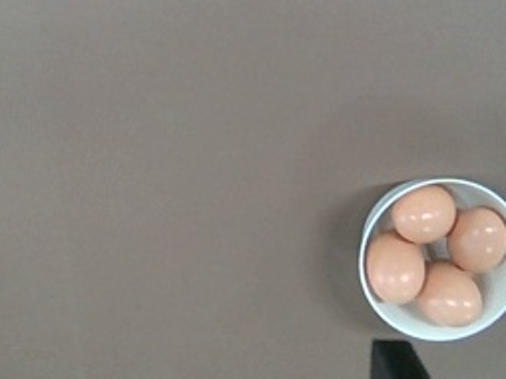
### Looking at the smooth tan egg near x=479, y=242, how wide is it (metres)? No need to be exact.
0.04 metres

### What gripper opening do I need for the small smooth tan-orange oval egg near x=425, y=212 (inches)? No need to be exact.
2 inches

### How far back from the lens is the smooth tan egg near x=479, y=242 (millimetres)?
542 millimetres

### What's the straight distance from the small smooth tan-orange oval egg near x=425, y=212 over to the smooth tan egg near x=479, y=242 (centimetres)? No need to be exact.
5 centimetres

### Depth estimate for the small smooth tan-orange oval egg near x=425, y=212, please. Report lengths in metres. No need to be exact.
0.53 metres

